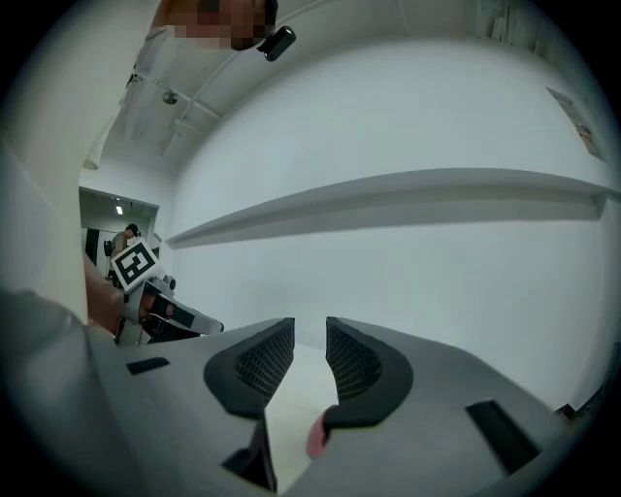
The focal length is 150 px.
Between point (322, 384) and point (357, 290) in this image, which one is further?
point (357, 290)

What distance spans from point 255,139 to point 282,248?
0.838 meters

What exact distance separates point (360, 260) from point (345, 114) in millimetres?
728

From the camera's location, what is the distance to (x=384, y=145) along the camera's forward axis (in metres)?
0.473

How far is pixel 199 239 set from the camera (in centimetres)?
149.3

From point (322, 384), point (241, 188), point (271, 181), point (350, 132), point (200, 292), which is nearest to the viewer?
point (322, 384)

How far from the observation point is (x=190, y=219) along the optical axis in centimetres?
132.9

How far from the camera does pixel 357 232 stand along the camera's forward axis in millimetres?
653

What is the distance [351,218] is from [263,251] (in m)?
0.580

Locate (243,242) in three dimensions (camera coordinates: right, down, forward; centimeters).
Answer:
(-48.9, -4.7, 104.5)

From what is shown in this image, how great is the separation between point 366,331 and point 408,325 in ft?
2.023

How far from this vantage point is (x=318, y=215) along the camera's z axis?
2.494 feet

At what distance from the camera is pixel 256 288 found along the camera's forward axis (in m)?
0.925

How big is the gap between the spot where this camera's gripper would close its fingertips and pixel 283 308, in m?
0.764

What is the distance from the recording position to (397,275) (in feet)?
1.796

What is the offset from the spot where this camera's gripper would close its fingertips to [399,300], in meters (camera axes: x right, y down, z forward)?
(0.379, 0.161, 0.423)

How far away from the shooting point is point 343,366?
8.1 centimetres

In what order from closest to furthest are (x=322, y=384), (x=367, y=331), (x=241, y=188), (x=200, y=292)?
(x=367, y=331)
(x=322, y=384)
(x=241, y=188)
(x=200, y=292)

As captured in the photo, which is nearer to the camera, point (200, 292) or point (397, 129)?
point (397, 129)

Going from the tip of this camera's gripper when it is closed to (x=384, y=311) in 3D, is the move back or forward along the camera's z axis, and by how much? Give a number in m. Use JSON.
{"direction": "forward", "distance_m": 0.445}

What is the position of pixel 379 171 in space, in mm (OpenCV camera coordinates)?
(263, -285, 476)

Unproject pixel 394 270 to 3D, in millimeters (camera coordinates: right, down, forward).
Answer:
(356, 91, 556)

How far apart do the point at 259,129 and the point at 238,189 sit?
20.08 inches

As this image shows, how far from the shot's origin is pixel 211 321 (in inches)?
6.90

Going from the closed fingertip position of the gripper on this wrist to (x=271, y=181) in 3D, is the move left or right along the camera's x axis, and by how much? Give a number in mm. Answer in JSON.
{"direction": "left", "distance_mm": 195}

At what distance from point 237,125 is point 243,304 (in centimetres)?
163.5

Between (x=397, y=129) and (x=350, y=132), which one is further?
(x=350, y=132)
